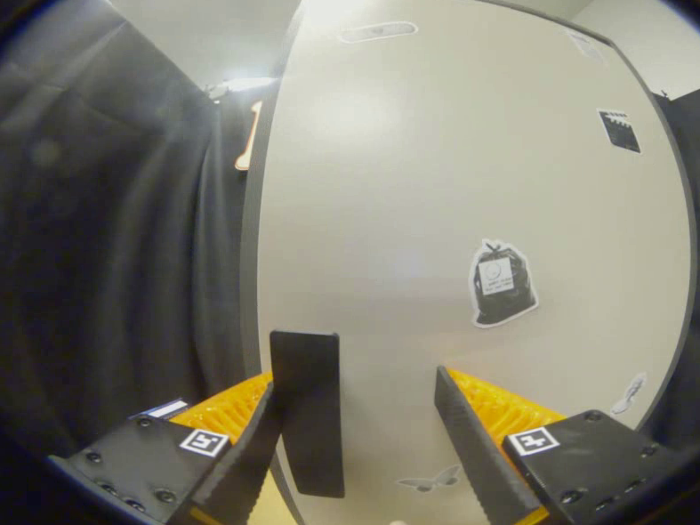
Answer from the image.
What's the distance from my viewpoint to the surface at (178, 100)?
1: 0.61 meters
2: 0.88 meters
1

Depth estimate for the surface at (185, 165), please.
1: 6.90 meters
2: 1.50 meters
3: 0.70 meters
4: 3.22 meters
3

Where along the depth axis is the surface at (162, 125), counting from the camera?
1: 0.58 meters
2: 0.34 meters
1

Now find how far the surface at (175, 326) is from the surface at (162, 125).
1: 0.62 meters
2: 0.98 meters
1

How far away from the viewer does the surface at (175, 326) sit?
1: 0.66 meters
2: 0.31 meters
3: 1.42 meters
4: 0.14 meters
1

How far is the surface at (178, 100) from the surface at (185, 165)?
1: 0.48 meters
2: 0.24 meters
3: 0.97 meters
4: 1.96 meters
2

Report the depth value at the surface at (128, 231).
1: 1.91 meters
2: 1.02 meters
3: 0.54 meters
3

